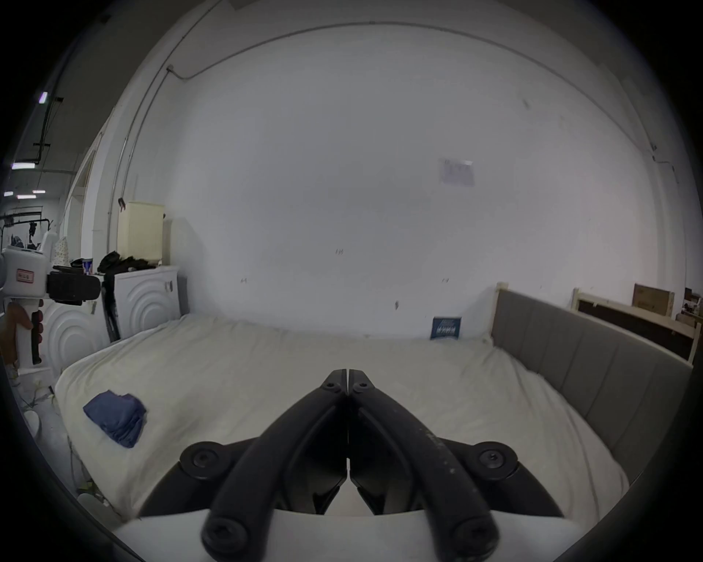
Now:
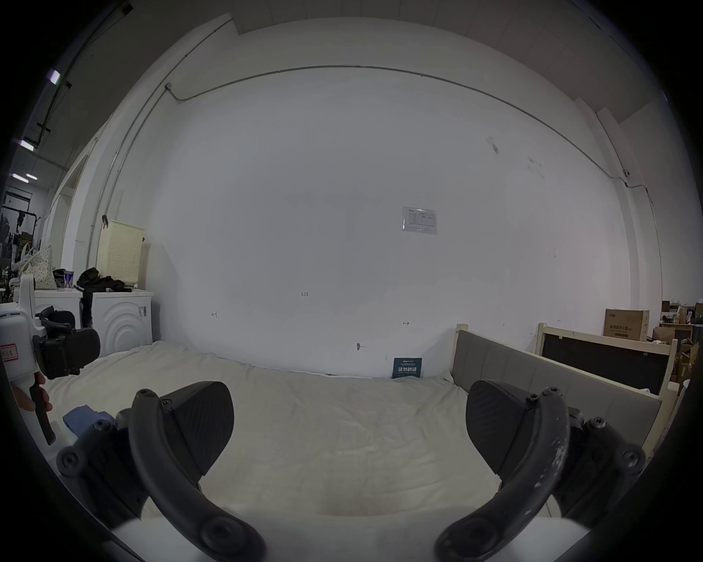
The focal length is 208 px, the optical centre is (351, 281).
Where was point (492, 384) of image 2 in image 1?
on the gripper
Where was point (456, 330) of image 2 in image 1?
[496, 289]
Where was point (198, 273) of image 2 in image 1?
[224, 241]
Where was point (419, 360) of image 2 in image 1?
[458, 320]
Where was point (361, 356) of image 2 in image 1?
[399, 316]
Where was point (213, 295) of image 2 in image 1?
[241, 261]
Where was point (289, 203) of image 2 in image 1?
[316, 160]
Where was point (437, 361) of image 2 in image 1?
[476, 322]
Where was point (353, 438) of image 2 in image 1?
[400, 401]
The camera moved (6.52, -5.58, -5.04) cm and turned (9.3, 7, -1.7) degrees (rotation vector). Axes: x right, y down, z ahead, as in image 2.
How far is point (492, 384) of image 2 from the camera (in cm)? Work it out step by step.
Match in image 1: it moves with the camera, so can't triangulate
Depth ≈ 7.0 cm
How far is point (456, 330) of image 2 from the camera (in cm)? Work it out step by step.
Match in image 1: (496, 289)
Lens distortion: too large to triangulate
Depth ≈ 114.2 cm
